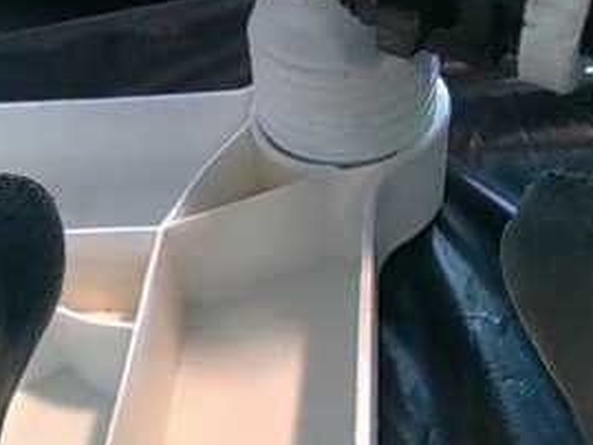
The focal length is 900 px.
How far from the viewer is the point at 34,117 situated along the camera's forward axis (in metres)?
0.293

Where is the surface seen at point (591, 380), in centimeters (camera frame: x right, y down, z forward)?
(2.8, 1.5, 9.0)

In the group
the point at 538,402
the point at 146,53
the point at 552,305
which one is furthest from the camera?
the point at 146,53

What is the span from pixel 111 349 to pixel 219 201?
5.3 cm

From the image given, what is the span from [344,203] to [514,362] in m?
0.060

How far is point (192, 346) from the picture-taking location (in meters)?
0.248

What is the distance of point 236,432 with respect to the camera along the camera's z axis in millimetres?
229

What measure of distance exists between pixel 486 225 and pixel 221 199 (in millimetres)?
81

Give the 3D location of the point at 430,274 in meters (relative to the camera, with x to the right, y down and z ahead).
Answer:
(0.039, 0.015, 0.265)

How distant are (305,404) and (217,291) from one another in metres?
0.045

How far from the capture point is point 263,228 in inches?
9.91

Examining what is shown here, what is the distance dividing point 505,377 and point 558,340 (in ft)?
0.476

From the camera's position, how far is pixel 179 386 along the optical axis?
24.0cm

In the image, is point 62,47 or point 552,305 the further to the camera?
point 62,47

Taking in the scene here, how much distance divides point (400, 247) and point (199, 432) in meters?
0.084

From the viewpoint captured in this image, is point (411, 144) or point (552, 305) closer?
point (552, 305)

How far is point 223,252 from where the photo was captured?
0.832 ft

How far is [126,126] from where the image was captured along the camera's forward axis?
0.951ft

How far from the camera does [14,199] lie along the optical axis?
0.303ft

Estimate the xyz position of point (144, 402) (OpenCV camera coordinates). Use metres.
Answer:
(-0.038, 0.045, 0.224)

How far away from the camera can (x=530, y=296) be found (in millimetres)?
104

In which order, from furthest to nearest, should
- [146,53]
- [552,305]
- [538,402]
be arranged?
[146,53]
[538,402]
[552,305]

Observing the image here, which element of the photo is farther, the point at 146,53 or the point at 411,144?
the point at 146,53
